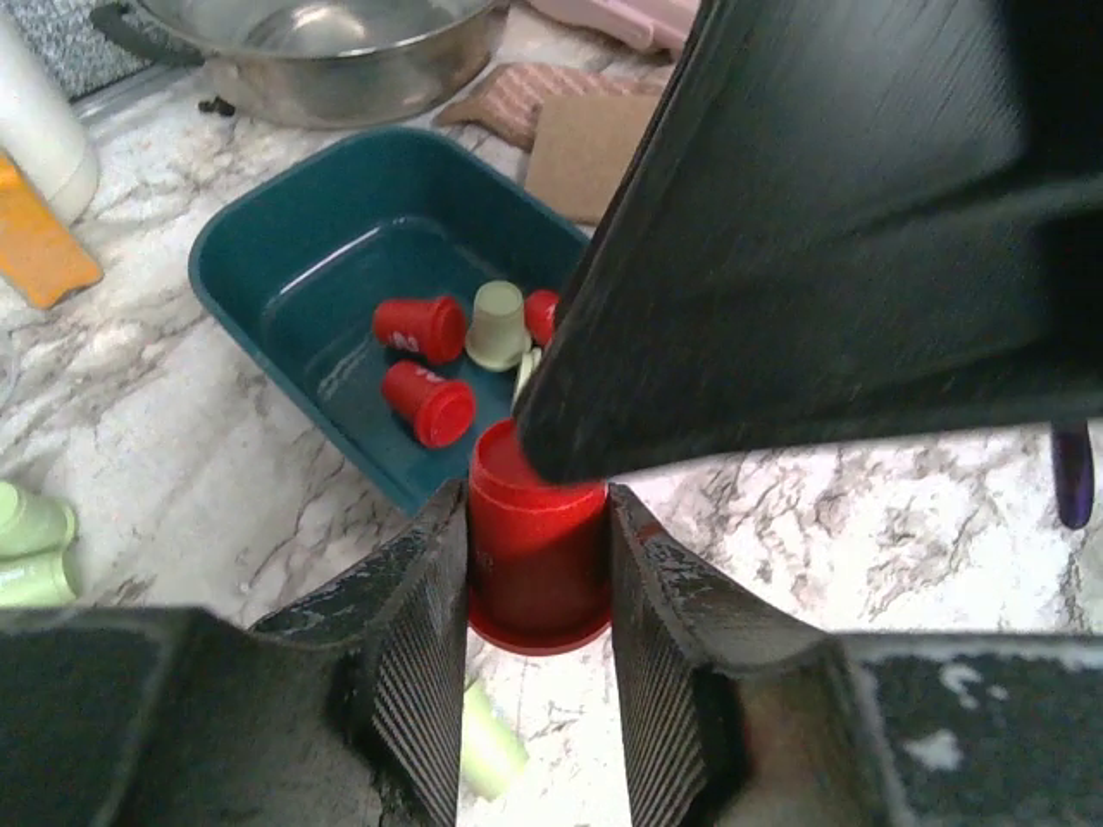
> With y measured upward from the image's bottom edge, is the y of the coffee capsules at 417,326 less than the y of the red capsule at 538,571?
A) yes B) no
B
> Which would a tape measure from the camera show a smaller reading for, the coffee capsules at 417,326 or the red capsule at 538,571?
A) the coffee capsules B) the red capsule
B
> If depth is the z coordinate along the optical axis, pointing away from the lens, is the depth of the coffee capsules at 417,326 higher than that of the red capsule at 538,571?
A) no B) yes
B
